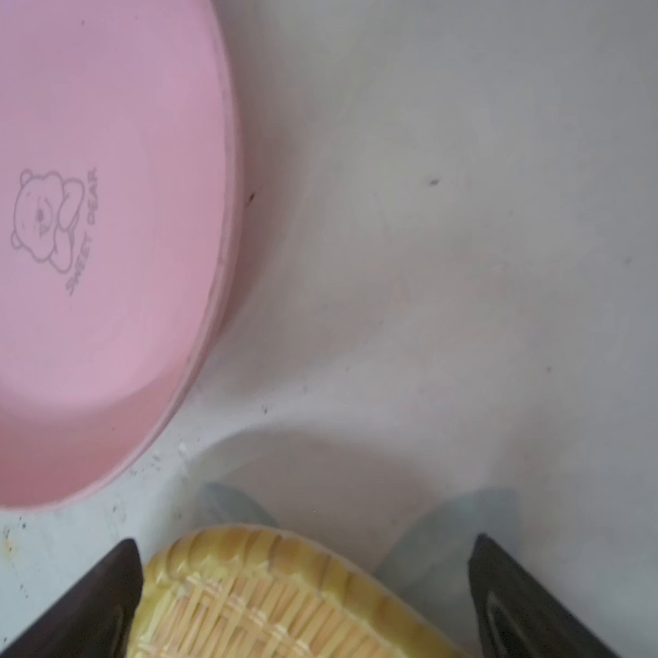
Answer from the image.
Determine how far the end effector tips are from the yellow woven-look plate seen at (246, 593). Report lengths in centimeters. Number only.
1.9

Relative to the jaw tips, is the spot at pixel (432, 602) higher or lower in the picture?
lower

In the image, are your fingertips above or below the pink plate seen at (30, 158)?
below

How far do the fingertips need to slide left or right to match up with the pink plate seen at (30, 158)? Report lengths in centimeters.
left 10.6

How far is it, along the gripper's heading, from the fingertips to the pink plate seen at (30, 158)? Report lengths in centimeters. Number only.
10.2

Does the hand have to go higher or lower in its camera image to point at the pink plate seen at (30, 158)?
up

